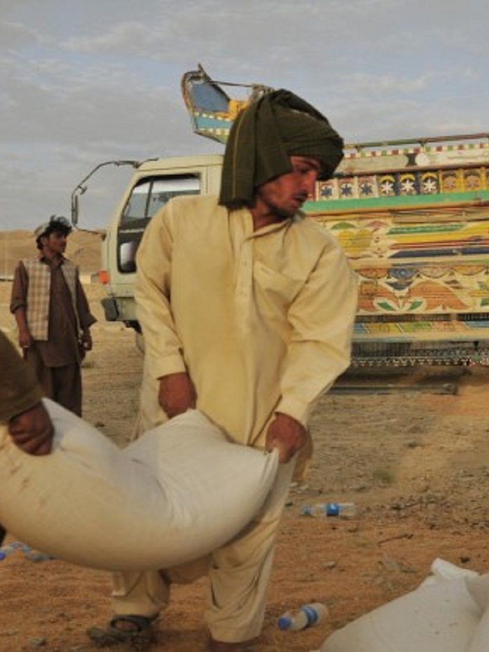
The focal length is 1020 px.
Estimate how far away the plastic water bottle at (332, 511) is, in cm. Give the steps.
Edge pixels: (301, 510), (357, 510)
Real size: about 25.8 cm
Size in the image = 357 - 301 = 56 px
Distance = focal length * real size / size in the image = 1020 * 25.8 / 56 = 469.9 cm
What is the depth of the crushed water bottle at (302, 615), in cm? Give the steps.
Edge pixels: (277, 627), (327, 608)
Real size: about 16.5 cm
Size in the image = sqrt((327 - 277)^2 + (627 - 608)^2) = 53 px
Distance = focal length * real size / size in the image = 1020 * 16.5 / 53 = 317.5 cm
